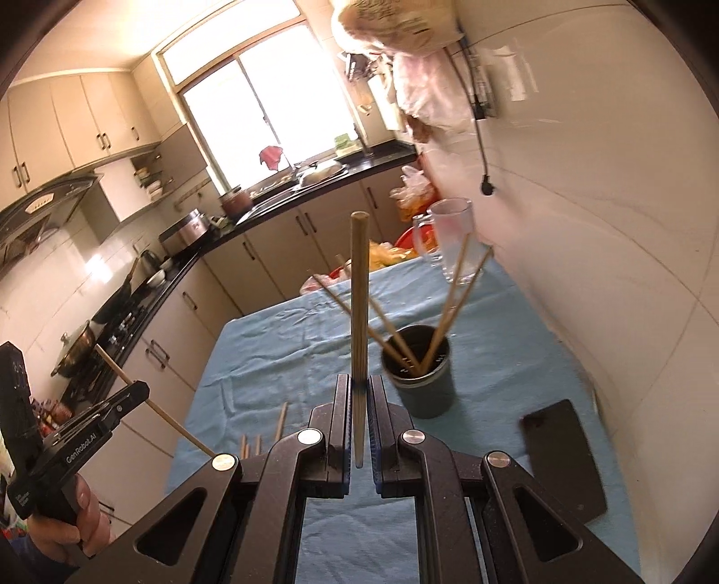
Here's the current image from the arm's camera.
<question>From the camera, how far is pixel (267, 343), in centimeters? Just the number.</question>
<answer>58.9</answer>
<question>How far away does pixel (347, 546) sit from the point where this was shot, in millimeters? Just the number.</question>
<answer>232</answer>
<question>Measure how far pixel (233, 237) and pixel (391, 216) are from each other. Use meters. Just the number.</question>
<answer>0.942</answer>
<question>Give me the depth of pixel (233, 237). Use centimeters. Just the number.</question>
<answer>151.3</answer>
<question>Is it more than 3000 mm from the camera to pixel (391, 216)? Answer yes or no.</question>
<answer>No</answer>
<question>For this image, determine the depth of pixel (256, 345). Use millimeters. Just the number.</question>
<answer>598</answer>
